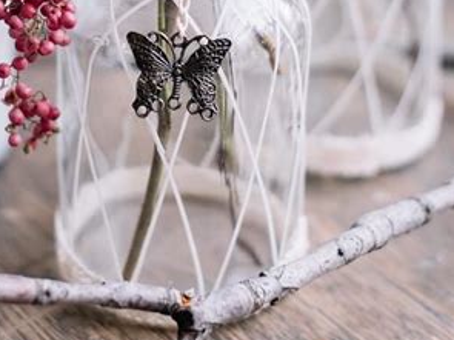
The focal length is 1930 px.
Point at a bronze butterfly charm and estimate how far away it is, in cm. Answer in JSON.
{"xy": [176, 73], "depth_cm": 66.2}
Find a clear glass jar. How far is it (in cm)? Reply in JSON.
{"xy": [191, 139], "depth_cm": 73.4}
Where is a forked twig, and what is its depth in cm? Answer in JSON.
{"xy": [185, 303], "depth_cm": 65.8}
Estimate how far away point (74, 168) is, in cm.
74.0
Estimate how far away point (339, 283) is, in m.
0.725
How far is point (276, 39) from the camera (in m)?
0.700
